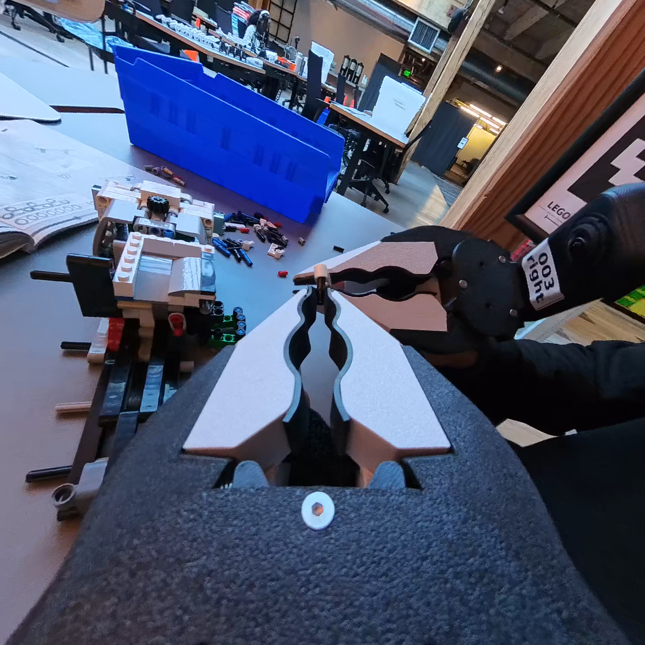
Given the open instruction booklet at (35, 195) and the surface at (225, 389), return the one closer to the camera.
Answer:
The surface at (225, 389).
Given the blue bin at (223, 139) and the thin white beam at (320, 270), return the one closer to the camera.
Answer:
The thin white beam.
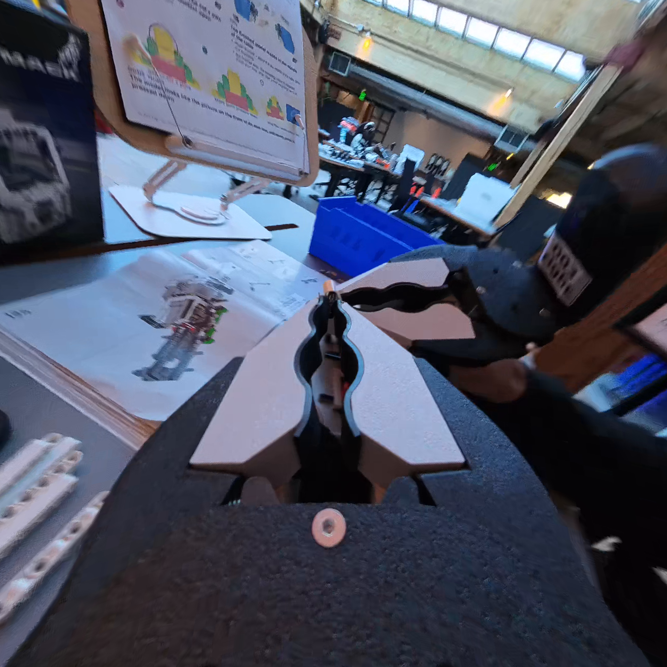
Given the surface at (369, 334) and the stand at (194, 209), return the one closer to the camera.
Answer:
The surface at (369, 334).
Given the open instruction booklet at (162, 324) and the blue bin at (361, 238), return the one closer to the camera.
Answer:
The open instruction booklet.
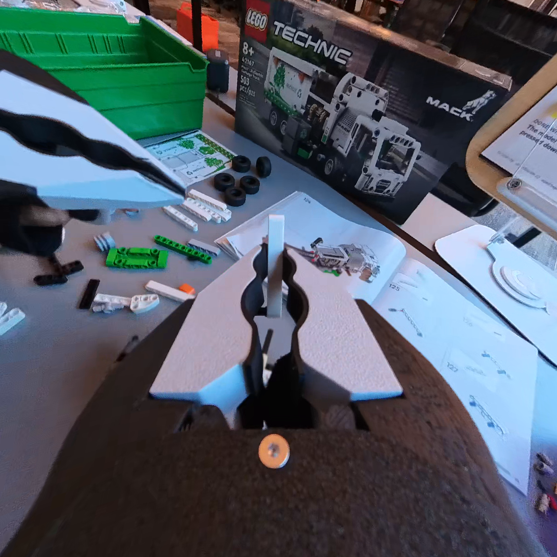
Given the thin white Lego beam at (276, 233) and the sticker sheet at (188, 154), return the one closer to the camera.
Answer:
The thin white Lego beam.
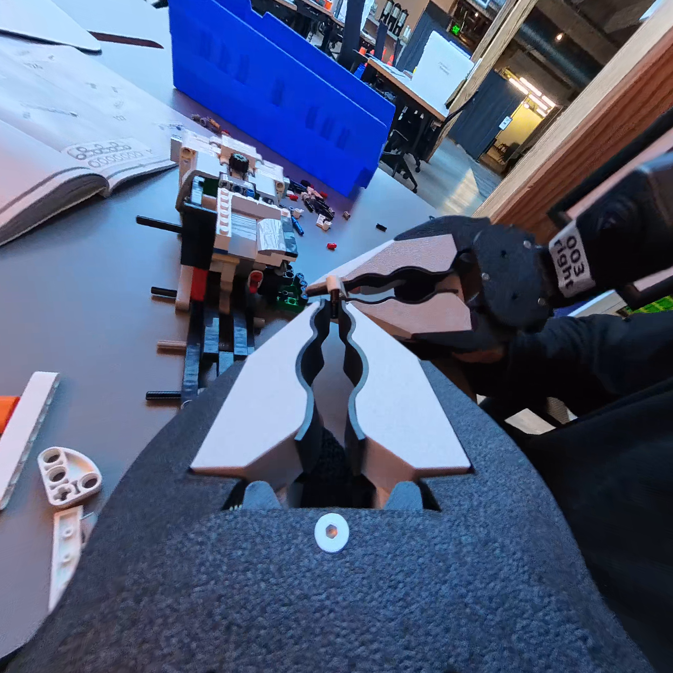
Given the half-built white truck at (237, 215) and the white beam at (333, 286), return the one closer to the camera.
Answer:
The white beam.
